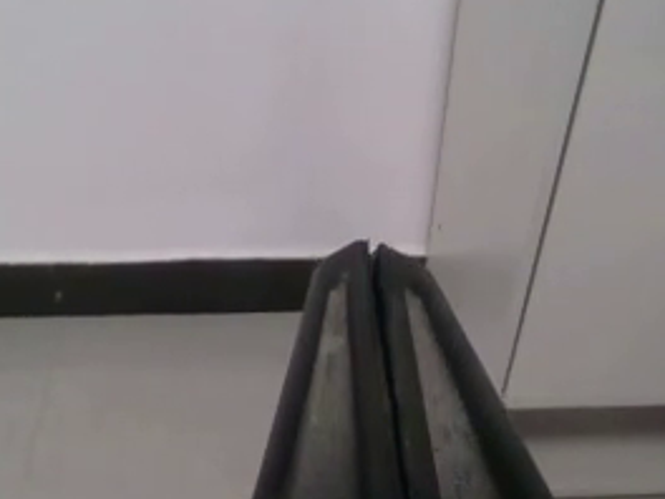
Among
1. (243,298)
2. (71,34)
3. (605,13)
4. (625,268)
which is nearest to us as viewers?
(605,13)

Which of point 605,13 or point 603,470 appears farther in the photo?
point 603,470

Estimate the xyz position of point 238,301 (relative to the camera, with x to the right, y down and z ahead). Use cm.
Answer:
(-8.9, 4.9, 75.5)

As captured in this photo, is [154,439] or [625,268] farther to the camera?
[154,439]

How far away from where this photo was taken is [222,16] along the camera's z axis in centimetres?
60.9

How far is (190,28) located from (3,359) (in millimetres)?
333

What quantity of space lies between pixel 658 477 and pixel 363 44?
413mm

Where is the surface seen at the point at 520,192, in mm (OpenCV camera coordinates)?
(102, -30, 458)

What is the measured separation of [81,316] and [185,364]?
0.364ft

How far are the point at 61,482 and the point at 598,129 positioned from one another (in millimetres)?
472

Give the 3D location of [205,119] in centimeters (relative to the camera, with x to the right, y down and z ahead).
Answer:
(-10.2, -10.2, 65.6)

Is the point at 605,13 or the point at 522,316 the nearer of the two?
the point at 605,13

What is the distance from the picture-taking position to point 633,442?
668mm

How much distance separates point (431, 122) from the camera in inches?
26.72

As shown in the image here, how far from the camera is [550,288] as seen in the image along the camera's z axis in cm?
48.4

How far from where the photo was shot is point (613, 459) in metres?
0.653

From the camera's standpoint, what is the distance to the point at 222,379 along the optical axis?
70.9 cm

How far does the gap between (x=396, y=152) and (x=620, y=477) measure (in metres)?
0.319

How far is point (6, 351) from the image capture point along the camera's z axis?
71.6 centimetres

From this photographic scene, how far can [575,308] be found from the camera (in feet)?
1.630

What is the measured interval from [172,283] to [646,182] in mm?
431

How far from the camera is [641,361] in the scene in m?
0.537

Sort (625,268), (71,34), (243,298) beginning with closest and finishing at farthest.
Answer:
(625,268), (71,34), (243,298)
